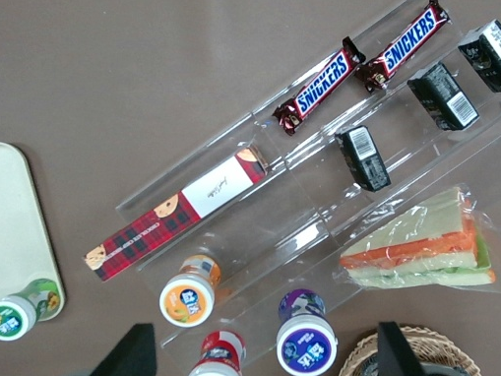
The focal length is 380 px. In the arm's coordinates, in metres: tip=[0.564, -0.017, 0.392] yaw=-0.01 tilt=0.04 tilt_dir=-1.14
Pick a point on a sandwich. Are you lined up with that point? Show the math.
Sandwich: at (423, 248)
Where the gripper would land: (284, 188)
Offset right in the image ≈ 0.127 m
Offset up in the image ≈ -0.027 m
Image right, in the arm's axes = (cos(yaw), sin(yaw)) = (cos(-0.01), sin(-0.01)) = (1.000, -0.010)
Image up, in the arm's axes = (-sin(yaw), cos(yaw)) = (0.010, 1.000)
Move = offset right × image right + offset up × image up = 0.127 × (1.000, -0.010) + (-0.027) × (0.010, 1.000) = (0.127, -0.028) m
Goal = tip + move = (0.564, -0.017) + (0.127, -0.028) = (0.691, -0.045) m
Length of the move = √(0.127² + (-0.028)²) = 0.130 m
Lined up (within 0.02 m)? 0.130 ≥ 0.02, so no
